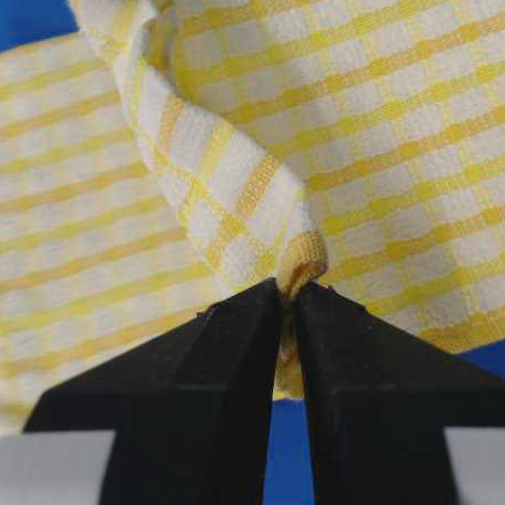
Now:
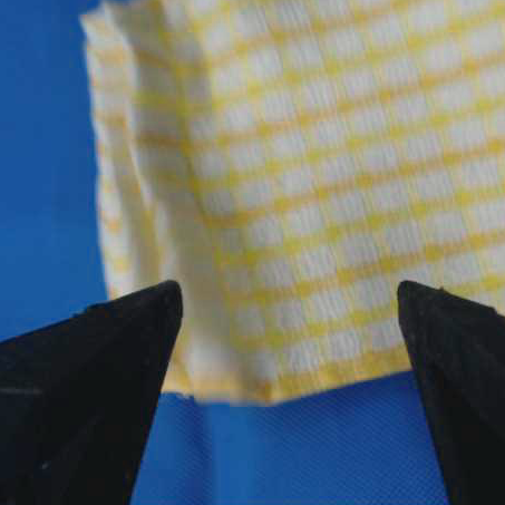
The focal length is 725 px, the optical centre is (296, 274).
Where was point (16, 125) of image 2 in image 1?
out of view
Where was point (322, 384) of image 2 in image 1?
hidden
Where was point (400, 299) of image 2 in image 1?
on the gripper
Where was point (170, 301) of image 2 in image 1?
on the gripper
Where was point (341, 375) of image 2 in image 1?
hidden
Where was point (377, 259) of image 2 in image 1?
hidden
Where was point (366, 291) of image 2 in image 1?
hidden
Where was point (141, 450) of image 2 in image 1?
on the gripper
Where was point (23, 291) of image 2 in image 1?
out of view
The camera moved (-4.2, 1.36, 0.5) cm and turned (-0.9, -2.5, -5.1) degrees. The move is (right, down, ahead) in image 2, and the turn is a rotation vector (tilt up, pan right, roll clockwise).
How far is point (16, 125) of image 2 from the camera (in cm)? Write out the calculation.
Same point in image 1: out of view, so can't triangulate
Depth ≈ 26.8 cm
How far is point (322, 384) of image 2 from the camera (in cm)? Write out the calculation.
Same point in image 1: hidden, so can't triangulate
Depth ≈ 21.6 cm
